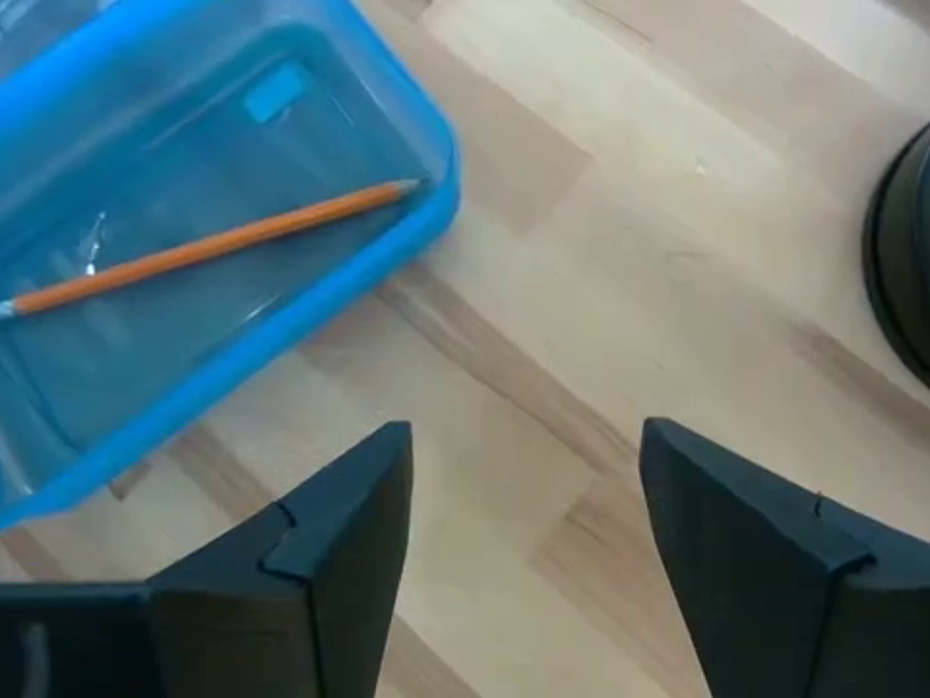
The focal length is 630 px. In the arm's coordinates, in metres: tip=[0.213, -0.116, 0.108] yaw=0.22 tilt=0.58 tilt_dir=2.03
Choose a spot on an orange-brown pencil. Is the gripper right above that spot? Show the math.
Orange-brown pencil: at (198, 249)
Spot straight below the gripper: (561, 467)
Error right in the image ≈ -0.138 m
Error up in the image ≈ 0.083 m
Image right, in the arm's axes = (cos(yaw), sin(yaw)) = (cos(0.22), sin(0.22)) = (0.976, 0.218)
Image up, in the arm's axes = (-sin(yaw), cos(yaw)) = (-0.218, 0.976)
Move = error right × image right + error up × image up = -0.138 × (0.976, 0.218) + 0.083 × (-0.218, 0.976) = (-0.153, 0.051) m
Goal = tip + move = (0.213, -0.116) + (-0.153, 0.051) = (0.060, -0.065) m
Distance to move = √((-0.153)² + 0.051²) = 0.161 m
Lined up (within 0.02 m)? 0.161 ≥ 0.02, so no
